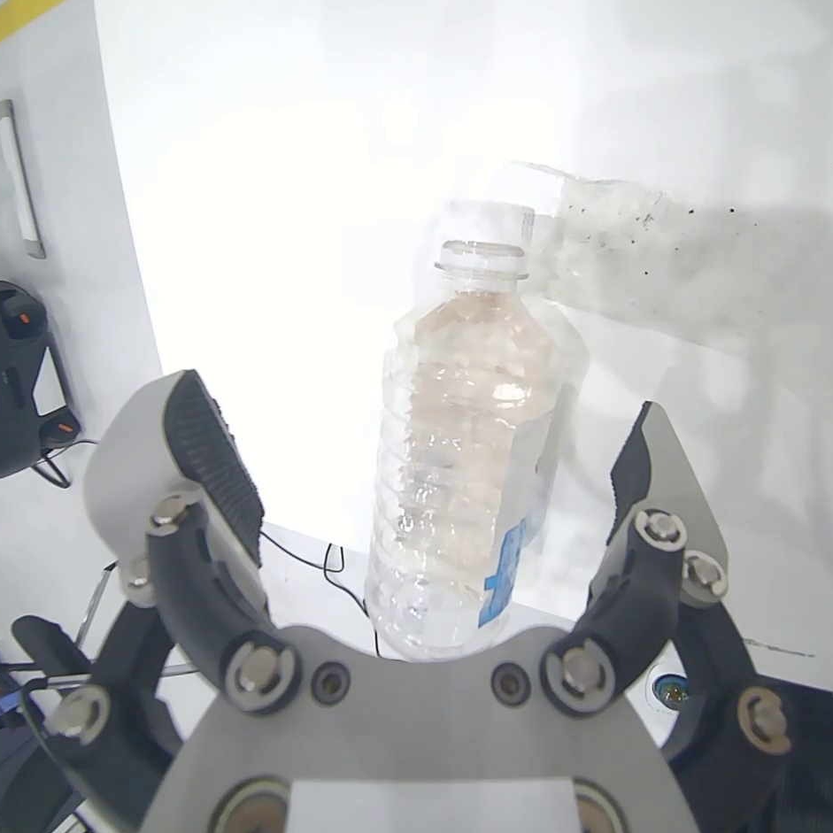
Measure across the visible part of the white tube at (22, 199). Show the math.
True size ≈ 47.6 cm
Edge pixels: (1, 101), (35, 257)
Size in the image = √((35 − 1)² + (257 − 101)²) = 160 px
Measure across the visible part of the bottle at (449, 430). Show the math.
True size ≈ 7.2 cm
Edge pixels: (383, 423), (545, 441)
Size in the image = √((545 − 383)² + (441 − 423)²) = 163 px
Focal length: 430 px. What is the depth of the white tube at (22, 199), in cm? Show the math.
Distance from the camera = focal length × true size ÷ size in the image = 430 × 47.6 ÷ 160 = 127.9 cm
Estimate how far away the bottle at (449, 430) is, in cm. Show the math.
Distance from the camera = focal length × true size ÷ size in the image = 430 × 7.2 ÷ 163 = 19.0 cm
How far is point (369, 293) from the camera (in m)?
0.20
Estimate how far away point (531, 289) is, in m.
0.17
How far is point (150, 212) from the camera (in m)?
0.24
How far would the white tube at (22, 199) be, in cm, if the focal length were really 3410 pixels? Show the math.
Distance from the camera = focal length × true size ÷ size in the image = 3410 × 47.6 ÷ 160 = 1014.5 cm
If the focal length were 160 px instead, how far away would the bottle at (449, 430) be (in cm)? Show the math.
Distance from the camera = focal length × true size ÷ size in the image = 160 × 7.2 ÷ 163 = 7.1 cm
